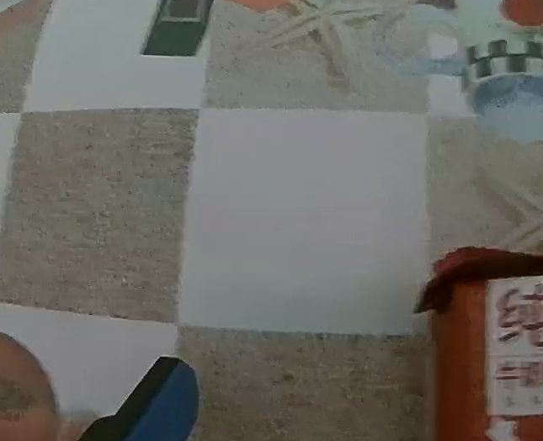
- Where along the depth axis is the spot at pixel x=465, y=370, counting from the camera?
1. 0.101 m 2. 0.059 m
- 1
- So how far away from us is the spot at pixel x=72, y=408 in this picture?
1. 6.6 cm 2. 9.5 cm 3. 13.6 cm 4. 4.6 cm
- 3
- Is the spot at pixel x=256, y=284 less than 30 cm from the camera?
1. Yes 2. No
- 1
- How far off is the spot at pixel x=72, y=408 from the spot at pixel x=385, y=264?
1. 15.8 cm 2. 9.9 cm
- 2
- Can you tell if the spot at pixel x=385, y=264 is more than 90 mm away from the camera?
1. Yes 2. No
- 1
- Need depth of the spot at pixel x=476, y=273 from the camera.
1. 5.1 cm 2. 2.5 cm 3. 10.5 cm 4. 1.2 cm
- 3
